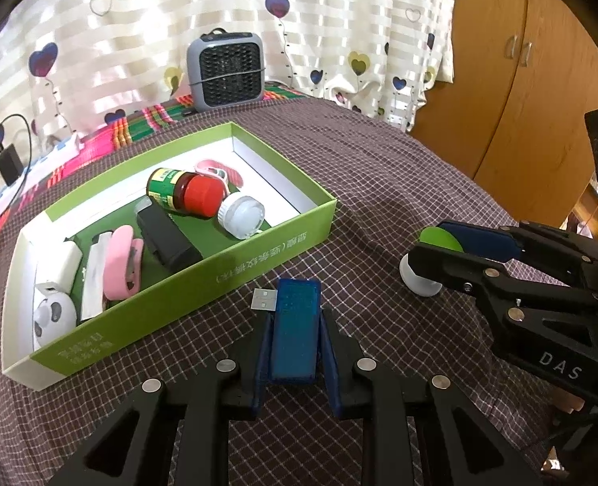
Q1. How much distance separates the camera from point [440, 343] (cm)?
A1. about 12.3 cm

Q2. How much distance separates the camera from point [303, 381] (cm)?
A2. about 9.6 cm

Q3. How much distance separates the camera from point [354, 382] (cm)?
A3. about 7.0 cm

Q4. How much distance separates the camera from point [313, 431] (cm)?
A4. about 9.2 cm

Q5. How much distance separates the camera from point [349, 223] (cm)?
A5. about 17.9 cm

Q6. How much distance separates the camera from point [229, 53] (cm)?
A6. about 26.5 cm

